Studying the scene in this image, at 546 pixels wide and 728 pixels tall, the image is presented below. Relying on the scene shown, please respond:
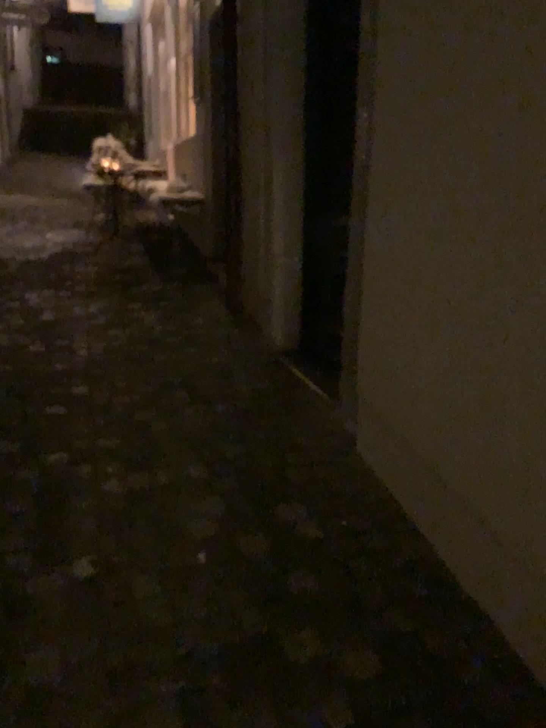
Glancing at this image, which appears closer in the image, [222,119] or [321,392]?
[321,392]

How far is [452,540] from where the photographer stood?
1837 millimetres

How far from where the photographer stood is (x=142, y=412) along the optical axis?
9.30 ft

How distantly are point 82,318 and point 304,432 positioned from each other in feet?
6.71

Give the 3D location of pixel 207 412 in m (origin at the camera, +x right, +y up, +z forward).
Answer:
(-0.30, -0.26, 2.85)

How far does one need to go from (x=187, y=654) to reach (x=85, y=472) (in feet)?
3.19

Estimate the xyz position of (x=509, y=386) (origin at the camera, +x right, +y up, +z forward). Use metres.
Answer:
(0.59, -0.08, 1.54)

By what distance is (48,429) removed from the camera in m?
2.64

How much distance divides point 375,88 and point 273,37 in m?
1.45

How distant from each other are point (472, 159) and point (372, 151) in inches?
25.2

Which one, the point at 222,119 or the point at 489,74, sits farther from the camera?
the point at 222,119

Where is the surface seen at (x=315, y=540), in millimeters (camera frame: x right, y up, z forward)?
(142, -599, 1999)

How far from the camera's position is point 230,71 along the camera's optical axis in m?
4.14

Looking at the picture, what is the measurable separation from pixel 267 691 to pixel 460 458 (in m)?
0.81

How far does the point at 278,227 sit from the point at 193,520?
191 centimetres

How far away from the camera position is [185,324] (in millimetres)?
4023

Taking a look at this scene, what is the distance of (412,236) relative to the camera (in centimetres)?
197

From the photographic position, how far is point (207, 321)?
410 cm

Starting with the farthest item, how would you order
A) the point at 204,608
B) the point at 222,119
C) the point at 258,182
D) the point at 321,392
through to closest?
the point at 222,119, the point at 258,182, the point at 321,392, the point at 204,608

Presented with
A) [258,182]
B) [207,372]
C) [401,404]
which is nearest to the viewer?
[401,404]

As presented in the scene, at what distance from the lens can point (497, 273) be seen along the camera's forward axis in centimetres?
156

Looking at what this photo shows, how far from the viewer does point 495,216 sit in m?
1.55

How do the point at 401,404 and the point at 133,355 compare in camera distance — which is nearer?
the point at 401,404
